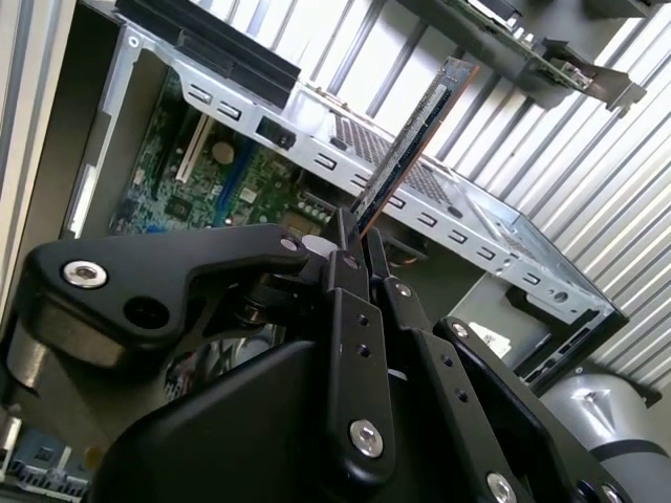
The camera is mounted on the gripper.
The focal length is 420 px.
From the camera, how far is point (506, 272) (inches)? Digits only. 9.9
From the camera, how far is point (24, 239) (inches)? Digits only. 9.3
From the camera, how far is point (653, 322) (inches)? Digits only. 19.2
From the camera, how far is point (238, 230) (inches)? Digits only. 4.0
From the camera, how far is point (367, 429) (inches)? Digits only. 2.5
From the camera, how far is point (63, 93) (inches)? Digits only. 7.8
